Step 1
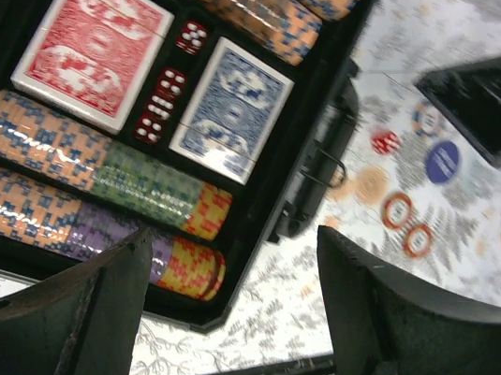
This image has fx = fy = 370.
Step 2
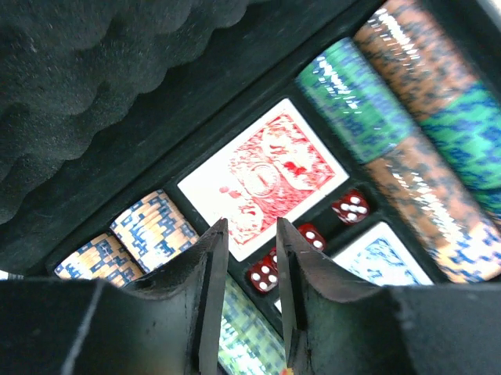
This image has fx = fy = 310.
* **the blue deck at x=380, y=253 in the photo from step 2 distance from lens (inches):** 7.8
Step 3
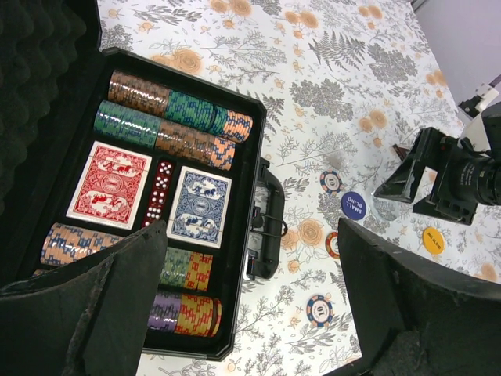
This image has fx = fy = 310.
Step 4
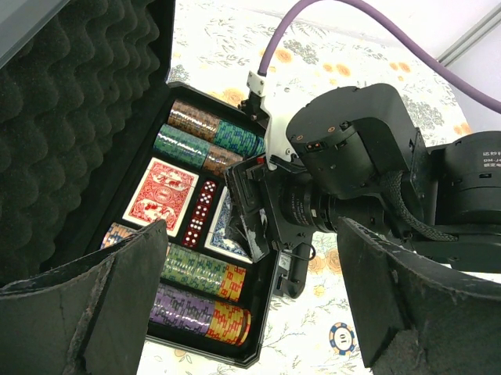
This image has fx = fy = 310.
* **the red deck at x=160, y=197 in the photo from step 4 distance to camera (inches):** 14.9
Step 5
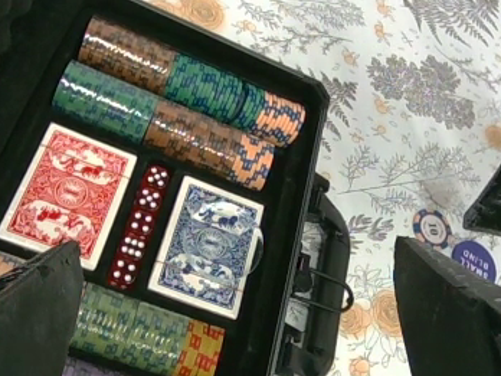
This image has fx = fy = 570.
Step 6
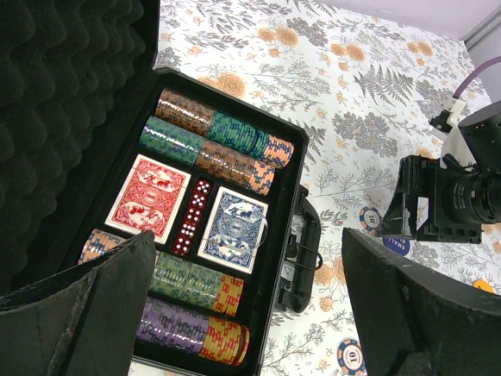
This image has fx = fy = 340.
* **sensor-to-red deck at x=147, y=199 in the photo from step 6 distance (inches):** 14.6
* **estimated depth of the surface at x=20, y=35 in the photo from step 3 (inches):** 9.0
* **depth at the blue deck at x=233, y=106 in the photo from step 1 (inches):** 10.8
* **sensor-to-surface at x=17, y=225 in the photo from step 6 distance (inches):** 9.8
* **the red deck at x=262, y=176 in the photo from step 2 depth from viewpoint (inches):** 7.8
